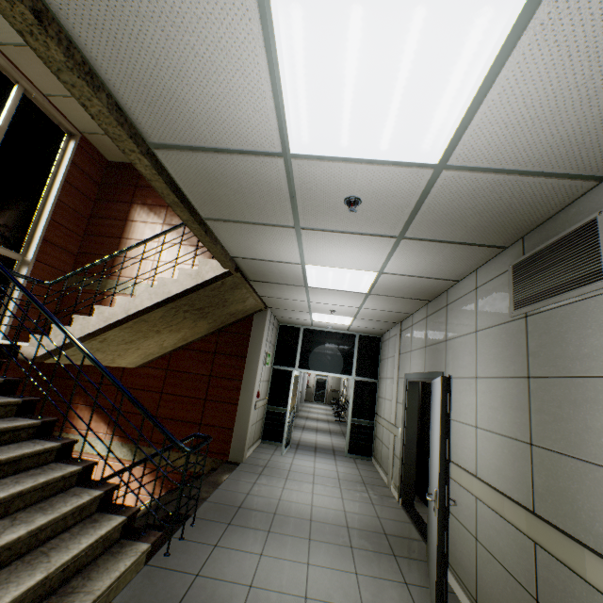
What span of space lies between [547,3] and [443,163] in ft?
2.82

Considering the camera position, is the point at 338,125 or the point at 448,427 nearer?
the point at 338,125

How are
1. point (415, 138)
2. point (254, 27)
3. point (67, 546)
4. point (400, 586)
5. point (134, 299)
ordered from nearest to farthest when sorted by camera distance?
point (254, 27) < point (415, 138) < point (67, 546) < point (400, 586) < point (134, 299)

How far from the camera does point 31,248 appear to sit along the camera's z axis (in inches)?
255

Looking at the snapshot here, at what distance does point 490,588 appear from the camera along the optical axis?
2514 millimetres

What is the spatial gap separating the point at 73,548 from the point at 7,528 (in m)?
0.48

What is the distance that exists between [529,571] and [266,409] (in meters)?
6.75

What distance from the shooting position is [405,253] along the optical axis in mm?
3244

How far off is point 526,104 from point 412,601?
13.0ft

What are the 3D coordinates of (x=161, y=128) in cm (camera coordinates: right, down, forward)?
(-90, -112, 195)

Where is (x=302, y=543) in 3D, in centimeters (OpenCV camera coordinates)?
(2, 282, 352)

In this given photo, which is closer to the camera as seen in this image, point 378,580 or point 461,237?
point 461,237

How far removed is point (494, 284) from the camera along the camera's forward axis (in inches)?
119

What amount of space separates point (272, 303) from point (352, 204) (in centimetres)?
426

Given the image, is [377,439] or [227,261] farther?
[377,439]

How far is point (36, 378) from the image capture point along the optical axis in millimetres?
6879

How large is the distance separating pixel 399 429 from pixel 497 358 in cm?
336

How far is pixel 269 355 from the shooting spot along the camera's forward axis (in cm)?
781

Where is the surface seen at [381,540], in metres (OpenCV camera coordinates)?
(1.01, 3.04, 3.84)

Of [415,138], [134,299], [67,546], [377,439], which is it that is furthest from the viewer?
[377,439]

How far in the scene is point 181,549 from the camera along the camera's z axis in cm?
308

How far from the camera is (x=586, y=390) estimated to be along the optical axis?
1.83m

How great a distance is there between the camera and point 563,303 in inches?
82.2
